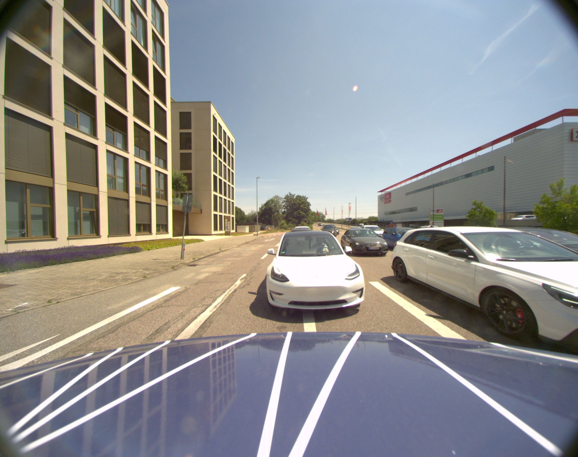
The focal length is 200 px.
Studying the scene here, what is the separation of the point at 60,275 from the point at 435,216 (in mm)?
56806

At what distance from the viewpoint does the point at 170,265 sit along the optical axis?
975cm

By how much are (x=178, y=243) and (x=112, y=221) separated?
192 inches

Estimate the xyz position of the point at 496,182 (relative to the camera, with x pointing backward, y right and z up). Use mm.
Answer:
(-67367, 68467, 15925)

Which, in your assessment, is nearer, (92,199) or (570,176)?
(92,199)

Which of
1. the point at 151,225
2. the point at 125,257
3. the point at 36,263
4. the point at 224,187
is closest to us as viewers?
the point at 36,263

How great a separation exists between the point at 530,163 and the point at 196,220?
88.8m

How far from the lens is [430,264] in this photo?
4.07 metres

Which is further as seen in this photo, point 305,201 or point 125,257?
point 305,201

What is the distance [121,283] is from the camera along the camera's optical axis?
6876 mm

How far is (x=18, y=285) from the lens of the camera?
6.28m

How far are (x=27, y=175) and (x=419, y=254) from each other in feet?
60.2

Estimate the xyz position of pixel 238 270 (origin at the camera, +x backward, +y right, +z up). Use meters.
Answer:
(-8.44, -2.15, -1.64)

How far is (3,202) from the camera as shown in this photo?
9.76m

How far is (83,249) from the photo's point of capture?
1262 centimetres

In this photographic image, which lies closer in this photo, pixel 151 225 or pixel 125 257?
pixel 125 257

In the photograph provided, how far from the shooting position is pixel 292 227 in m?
68.3

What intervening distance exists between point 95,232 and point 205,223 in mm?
20626

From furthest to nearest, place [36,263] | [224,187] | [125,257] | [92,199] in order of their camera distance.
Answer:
[224,187]
[92,199]
[125,257]
[36,263]

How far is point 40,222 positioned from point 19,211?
1.03m

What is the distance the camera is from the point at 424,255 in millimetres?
4423

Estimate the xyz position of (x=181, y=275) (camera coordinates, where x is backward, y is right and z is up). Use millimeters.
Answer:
(-8085, -4314, -1779)

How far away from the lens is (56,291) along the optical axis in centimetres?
588
